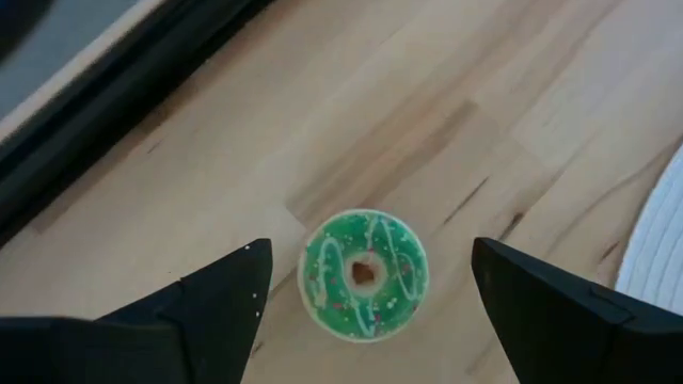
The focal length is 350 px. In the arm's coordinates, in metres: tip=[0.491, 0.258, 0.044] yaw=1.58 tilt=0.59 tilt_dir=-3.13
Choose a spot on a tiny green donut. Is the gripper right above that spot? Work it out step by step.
Tiny green donut: pixel (364, 270)
Going straight down, the gripper lands at: (371, 259)
Error right in the picture ≈ -0.003 m
Error up in the picture ≈ -0.004 m
Picture right, in the arm's axes = (cos(yaw), sin(yaw)) = (cos(1.58), sin(1.58)) = (-0.009, 1.000)
Picture up, in the arm's axes = (-sin(yaw), cos(yaw)) = (-1.000, -0.009)
Move = error right · picture right + error up · picture up = -0.003 · (-0.009, 1.000) + (-0.004) · (-1.000, -0.009) = (0.004, -0.003) m
New position = tip + move = (0.491, 0.258) + (0.004, -0.003) = (0.495, 0.255) m
Length of the move = √(0.004² + (-0.003)²) = 0.005 m
Lined up (within 0.02 m)? 0.005 < 0.02, so yes
